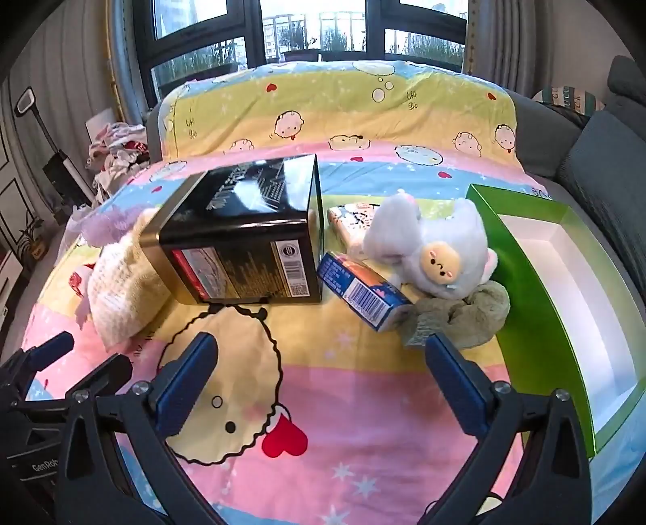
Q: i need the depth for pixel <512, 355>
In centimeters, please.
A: 14.6
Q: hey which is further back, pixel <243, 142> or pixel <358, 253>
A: pixel <243, 142>
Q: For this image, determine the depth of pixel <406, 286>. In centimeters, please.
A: 22.3
